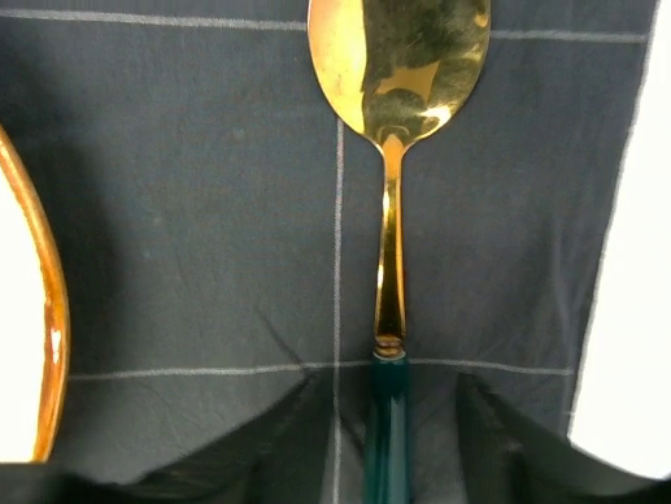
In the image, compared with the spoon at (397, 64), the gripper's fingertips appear lower.
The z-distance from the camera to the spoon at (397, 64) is 5 inches.
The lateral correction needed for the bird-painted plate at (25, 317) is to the left.
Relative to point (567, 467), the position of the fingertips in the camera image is higher.
